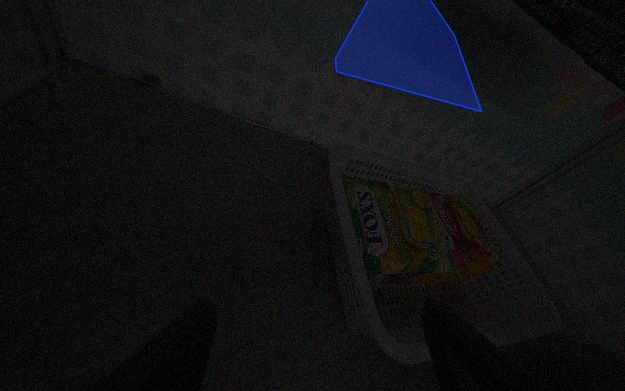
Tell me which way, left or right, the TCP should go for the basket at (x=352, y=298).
right
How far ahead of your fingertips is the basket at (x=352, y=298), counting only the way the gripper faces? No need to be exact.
4 in
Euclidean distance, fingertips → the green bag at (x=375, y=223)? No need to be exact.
8 in
